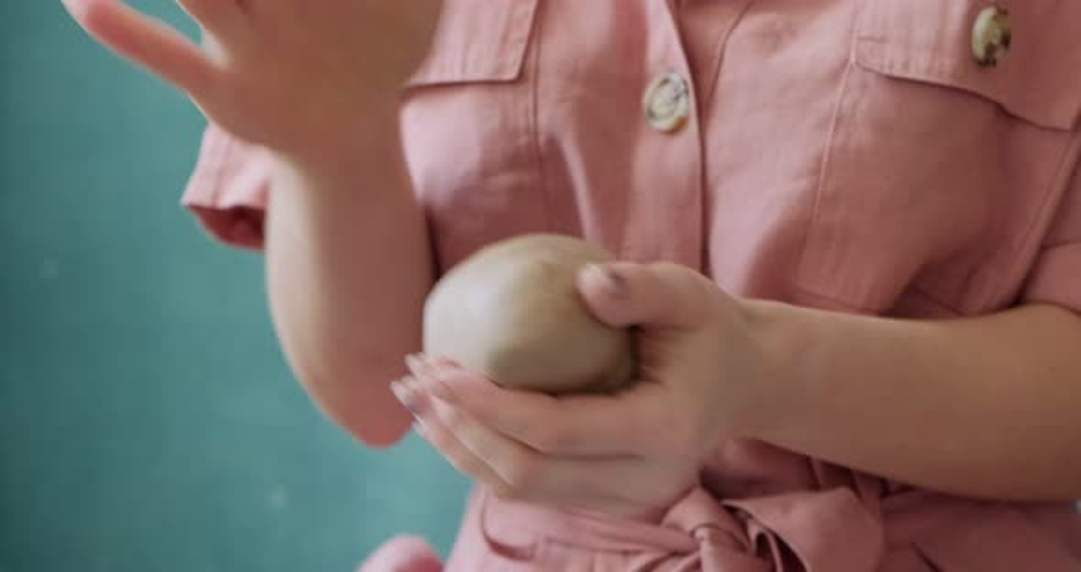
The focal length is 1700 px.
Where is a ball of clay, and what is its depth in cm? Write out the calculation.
Position in the image: (528, 318)
Opposite edges: (436, 286), (633, 356)
Span in the image = sqrt((633 - 436)^2 + (356 - 286)^2) = 209 px
Actual span: about 8.5 cm
Distance = focal length * actual span / span in the image = 1700 * 8.5 / 209 = 69.1 cm
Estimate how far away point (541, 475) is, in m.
0.68
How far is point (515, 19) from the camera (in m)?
0.85
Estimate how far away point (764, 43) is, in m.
0.81
